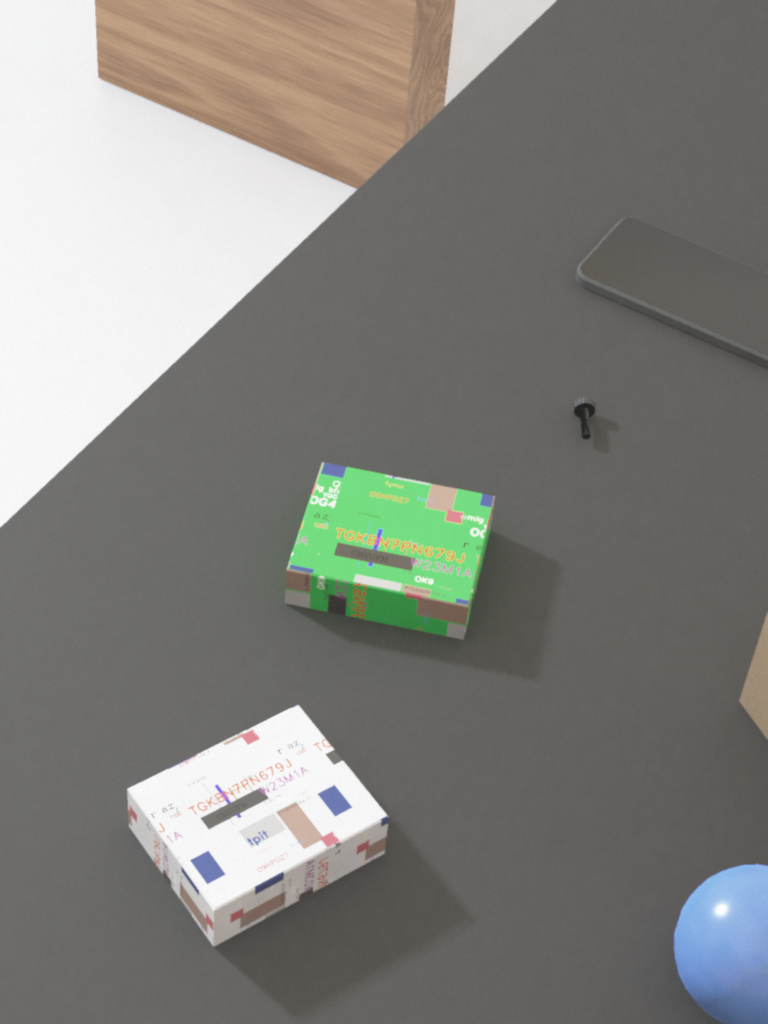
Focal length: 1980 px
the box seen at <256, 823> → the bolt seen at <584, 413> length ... 33.0 centimeters.
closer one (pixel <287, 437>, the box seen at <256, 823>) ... The box seen at <256, 823>.
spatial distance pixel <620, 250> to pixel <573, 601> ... 27.1 centimeters.
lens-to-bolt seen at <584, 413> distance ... 106.2 centimeters.
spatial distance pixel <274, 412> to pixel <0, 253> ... 141.5 centimeters.
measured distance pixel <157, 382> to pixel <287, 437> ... 8.1 centimeters.
